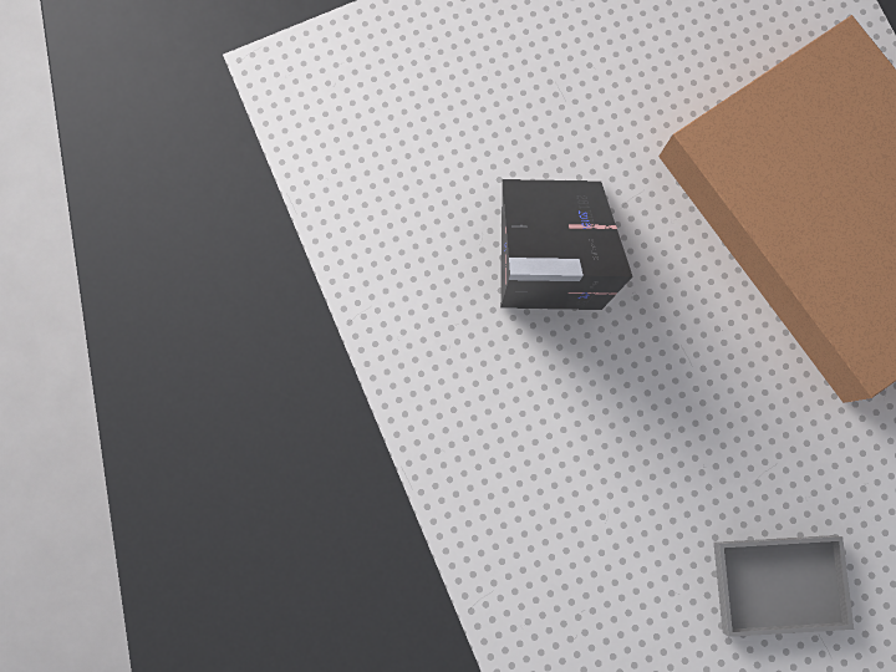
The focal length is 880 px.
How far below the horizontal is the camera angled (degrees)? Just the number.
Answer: 81
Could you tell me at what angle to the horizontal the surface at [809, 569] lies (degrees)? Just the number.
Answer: 0
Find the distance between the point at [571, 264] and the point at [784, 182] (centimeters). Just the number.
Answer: 15.3
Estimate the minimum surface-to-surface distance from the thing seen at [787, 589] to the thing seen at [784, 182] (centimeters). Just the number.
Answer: 8.0
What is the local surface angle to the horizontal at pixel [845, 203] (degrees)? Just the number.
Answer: 0
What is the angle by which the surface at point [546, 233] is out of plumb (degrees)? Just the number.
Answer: 41
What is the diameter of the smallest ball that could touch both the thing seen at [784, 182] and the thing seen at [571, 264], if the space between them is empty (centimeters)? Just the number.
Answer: 4.0
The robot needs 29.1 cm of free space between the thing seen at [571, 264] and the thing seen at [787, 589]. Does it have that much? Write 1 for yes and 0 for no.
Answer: 0
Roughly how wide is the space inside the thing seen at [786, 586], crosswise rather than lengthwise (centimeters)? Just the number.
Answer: 4.7
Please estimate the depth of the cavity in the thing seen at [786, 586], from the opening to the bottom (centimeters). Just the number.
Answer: 1.0
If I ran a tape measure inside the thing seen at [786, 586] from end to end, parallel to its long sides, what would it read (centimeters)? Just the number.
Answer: 6.7
